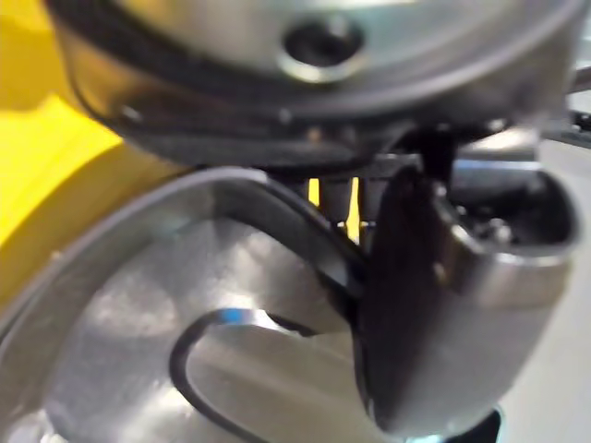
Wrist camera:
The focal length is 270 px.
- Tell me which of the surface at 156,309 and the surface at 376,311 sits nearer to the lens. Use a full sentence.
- When the surface at 156,309 and the surface at 376,311 are compared by distance to the camera, the closer is the surface at 376,311.
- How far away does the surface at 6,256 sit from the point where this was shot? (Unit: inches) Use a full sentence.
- The surface at 6,256 has a depth from the camera of 2.9 inches.
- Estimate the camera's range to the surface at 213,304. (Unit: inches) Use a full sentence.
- The picture puts the surface at 213,304 at a depth of 4.0 inches.
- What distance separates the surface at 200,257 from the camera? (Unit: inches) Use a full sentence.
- The surface at 200,257 has a depth from the camera of 3.6 inches.
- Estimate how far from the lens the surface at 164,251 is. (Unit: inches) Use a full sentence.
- The depth of the surface at 164,251 is 3.5 inches.
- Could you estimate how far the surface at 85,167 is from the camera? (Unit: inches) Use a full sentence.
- The picture puts the surface at 85,167 at a depth of 3.3 inches.
